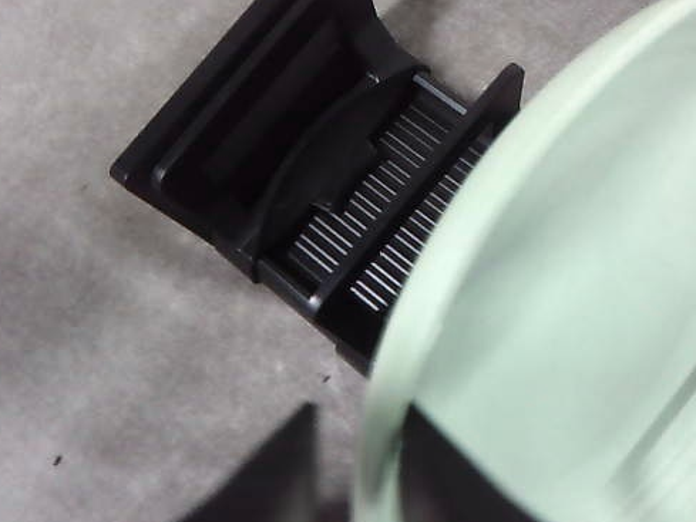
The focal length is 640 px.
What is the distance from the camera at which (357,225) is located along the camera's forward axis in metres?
0.269

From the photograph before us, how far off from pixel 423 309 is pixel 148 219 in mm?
216

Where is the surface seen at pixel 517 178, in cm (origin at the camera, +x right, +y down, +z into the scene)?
(2.6, -1.3, 10.0)

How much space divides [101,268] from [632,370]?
221 mm

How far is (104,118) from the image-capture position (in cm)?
30.4

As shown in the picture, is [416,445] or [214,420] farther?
[214,420]

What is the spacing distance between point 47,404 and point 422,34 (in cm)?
23.2

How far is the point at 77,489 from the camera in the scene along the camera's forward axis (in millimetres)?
273

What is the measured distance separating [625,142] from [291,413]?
0.175 m

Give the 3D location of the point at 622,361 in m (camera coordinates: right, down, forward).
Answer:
(0.080, 0.029, 0.186)

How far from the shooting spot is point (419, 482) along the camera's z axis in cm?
9.4

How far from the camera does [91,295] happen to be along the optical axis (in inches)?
11.35

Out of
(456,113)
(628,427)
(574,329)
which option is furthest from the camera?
(456,113)

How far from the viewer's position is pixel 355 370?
26.2 centimetres

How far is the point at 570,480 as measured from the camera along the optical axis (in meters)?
0.193

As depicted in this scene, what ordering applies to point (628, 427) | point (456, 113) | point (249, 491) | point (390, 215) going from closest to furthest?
point (249, 491) → point (628, 427) → point (390, 215) → point (456, 113)

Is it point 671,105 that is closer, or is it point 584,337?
point 671,105

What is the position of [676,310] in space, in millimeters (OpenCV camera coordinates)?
(97, 15, 190)

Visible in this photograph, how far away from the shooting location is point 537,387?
16.6cm

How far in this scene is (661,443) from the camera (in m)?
0.215

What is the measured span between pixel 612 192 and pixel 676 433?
11.3cm

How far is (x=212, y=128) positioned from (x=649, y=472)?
187mm

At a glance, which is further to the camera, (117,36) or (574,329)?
(117,36)
